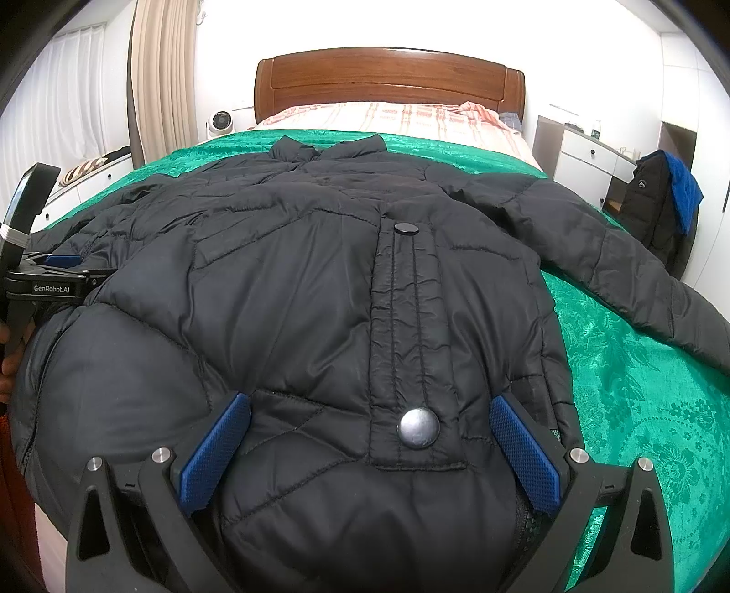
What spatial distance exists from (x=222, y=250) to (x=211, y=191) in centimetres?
18.5

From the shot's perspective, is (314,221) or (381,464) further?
(314,221)

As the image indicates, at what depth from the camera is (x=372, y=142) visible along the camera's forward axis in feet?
1.363

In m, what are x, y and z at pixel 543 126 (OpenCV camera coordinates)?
(1.099, -1.167, 1.211)

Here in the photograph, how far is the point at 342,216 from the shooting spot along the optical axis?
0.152 metres

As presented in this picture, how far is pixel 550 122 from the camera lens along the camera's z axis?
113.6cm

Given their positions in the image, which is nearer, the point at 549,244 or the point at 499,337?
the point at 499,337

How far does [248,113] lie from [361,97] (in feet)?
2.881

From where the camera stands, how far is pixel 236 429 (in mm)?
80

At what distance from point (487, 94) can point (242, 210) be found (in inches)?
70.04

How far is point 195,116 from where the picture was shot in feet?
4.975

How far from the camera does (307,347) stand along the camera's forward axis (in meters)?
0.100

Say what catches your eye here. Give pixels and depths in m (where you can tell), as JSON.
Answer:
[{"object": "green bedspread", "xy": [638, 387]}, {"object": "black puffer jacket", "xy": [320, 282], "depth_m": 0.117}]

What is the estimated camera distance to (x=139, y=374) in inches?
3.24

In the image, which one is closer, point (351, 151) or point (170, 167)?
point (351, 151)

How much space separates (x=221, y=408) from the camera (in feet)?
0.261

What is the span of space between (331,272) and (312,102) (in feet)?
6.081

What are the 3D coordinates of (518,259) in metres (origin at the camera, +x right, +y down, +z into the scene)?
(0.088, -0.031, 0.145)
